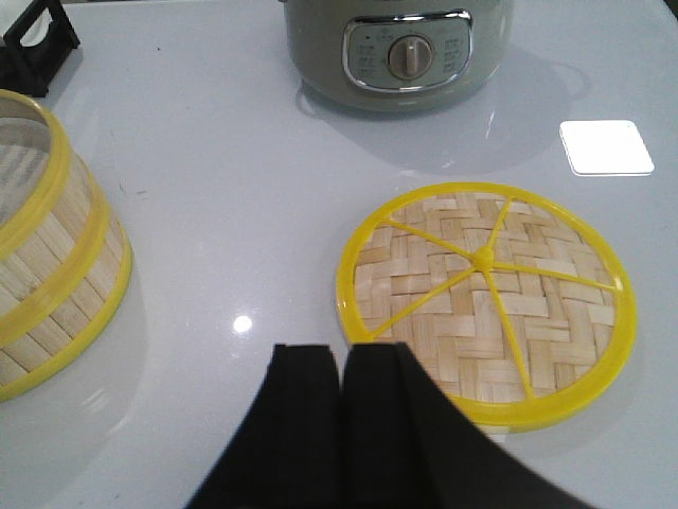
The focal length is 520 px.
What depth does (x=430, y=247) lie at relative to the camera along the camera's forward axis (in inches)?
16.16

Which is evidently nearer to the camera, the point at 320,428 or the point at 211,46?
the point at 320,428

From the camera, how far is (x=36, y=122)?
0.416 meters

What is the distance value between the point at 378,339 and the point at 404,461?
29.6cm

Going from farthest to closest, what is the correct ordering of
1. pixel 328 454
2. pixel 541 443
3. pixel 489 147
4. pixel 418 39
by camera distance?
1. pixel 489 147
2. pixel 418 39
3. pixel 541 443
4. pixel 328 454

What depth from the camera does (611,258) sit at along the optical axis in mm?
410

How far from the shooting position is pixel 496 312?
14.53 inches

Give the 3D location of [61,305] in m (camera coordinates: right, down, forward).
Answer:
(-0.194, 0.045, 0.372)

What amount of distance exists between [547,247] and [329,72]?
0.271 meters

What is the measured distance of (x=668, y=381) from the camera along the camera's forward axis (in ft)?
1.207

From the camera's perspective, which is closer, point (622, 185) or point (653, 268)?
point (653, 268)

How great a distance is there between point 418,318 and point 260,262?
15.2cm

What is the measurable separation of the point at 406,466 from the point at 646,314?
39.1cm

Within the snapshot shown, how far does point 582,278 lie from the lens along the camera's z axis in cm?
39.1

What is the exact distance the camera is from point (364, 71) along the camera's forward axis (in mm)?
498

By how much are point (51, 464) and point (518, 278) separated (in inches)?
13.73

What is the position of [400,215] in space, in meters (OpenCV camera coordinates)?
(0.056, -0.023, 0.446)

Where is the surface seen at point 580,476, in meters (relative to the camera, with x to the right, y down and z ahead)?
(0.154, 0.148, 0.333)

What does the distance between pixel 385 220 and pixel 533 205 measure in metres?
0.126

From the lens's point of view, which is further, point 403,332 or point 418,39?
point 418,39

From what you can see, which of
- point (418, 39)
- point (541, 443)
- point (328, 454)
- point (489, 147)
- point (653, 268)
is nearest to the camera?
point (328, 454)

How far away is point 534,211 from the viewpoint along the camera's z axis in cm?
43.9

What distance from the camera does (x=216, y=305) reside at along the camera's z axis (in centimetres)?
42.6
